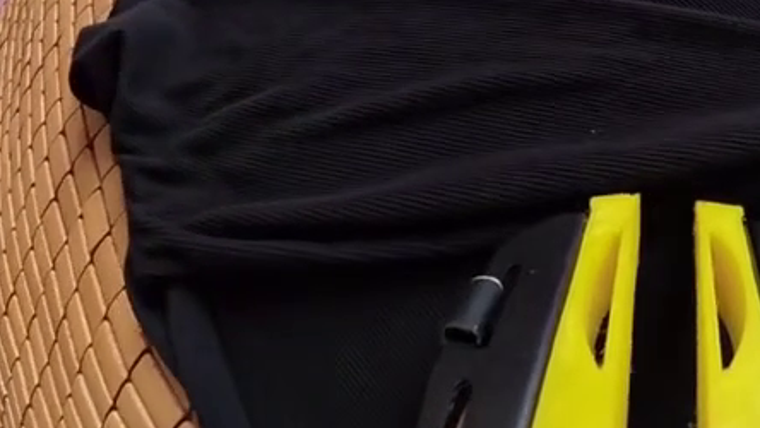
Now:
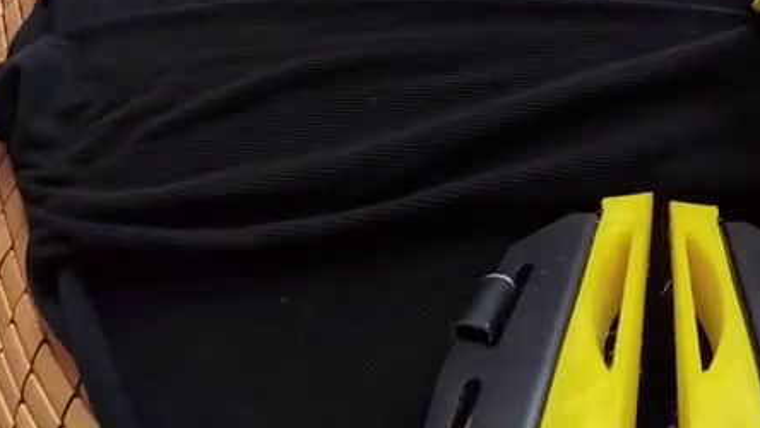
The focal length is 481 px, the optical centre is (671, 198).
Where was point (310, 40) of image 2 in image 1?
[511, 40]
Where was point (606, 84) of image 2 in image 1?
out of view
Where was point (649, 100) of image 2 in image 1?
out of view
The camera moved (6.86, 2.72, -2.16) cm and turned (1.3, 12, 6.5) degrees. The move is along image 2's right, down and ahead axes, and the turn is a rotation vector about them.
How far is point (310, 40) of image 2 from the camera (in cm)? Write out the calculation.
Match in image 1: (511, 40)
Lens distortion: too large to triangulate
Estimated depth ~ 19.3 cm
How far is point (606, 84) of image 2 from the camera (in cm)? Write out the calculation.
Match in image 1: out of view, so can't triangulate
Estimated depth ~ 22.2 cm
